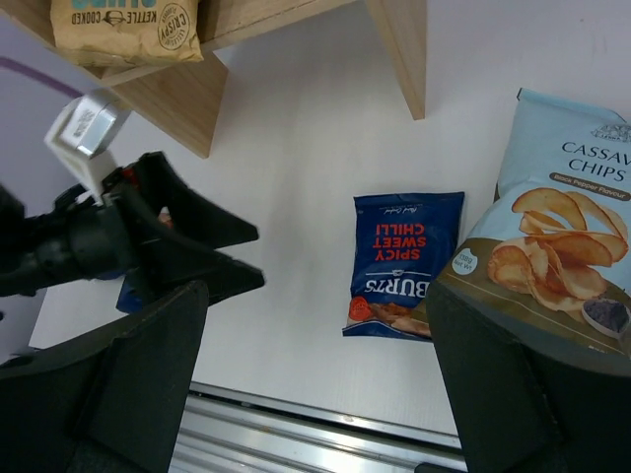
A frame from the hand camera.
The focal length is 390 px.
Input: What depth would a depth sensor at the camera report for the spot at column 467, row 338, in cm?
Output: 11 cm
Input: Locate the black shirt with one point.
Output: I can't answer that: there isn't a black shirt in the photo.
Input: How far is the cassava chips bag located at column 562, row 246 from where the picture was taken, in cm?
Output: 33 cm
